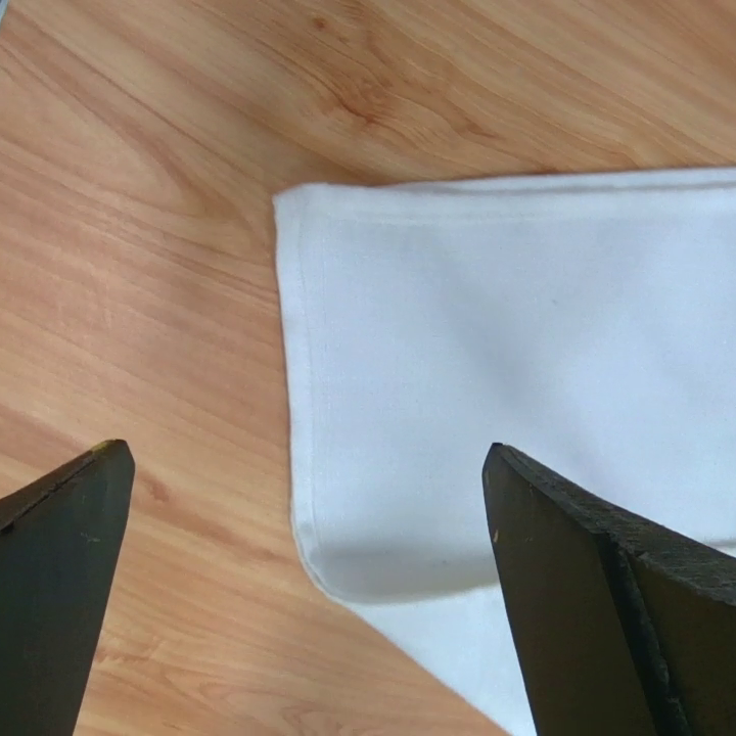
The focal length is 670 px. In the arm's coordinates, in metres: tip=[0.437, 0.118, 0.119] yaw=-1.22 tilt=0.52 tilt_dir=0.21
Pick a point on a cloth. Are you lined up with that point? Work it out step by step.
Cloth: at (676, 328)
Going straight down, the gripper lands at: (288, 325)
Error right in the image ~ 0.150 m
Error up in the image ~ -0.003 m
Image right, in the arm's axes = (cos(yaw), sin(yaw)) = (cos(-1.22), sin(-1.22)) = (0.344, -0.939)
Image up, in the arm's axes = (-sin(yaw), cos(yaw)) = (0.939, 0.344)
Move = error right * image right + error up * image up = 0.150 * (0.344, -0.939) + (-0.003) * (0.939, 0.344) = (0.049, -0.142) m
New position = tip + move = (0.437, 0.118) + (0.049, -0.142) = (0.486, -0.024) m
Length of the move = sqrt(0.049**2 + (-0.142)**2) = 0.150 m
Lined up (within 0.02 m)? 0.150 >= 0.02, so no
